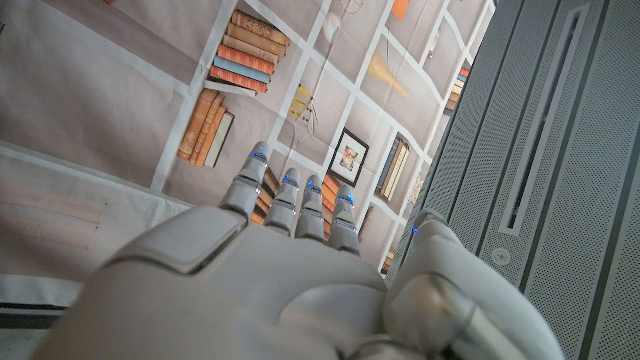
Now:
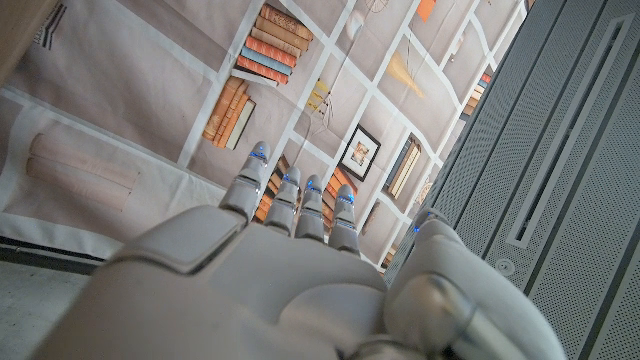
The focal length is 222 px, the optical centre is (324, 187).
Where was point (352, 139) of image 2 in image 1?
[339, 144]
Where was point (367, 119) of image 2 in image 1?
[353, 122]
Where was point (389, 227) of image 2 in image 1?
[385, 230]
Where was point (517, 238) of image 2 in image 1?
[509, 226]
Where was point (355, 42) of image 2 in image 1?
[333, 44]
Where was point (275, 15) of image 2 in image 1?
[247, 21]
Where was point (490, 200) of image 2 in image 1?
[478, 192]
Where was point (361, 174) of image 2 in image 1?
[352, 179]
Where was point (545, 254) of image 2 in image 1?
[537, 239]
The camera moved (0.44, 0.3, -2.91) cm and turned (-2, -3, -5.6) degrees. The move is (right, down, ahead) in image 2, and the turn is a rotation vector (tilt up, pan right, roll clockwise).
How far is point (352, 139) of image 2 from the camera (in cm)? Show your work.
Match in image 1: (339, 144)
Lens distortion: small
Without the rotation = (339, 144) rotated by (2, 3, 5.6) degrees = (355, 138)
Disparity in x = 355 − 352 = 3 px, too small to triangulate
Depth by eye ≈ 57.6 cm
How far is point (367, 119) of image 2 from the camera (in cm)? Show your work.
Match in image 1: (353, 122)
Lens distortion: small
Without the rotation = (353, 122) rotated by (2, 3, 5.6) degrees = (372, 117)
Disparity in x = 372 − 367 = 5 px, too small to triangulate
Depth by eye ≈ 57.9 cm
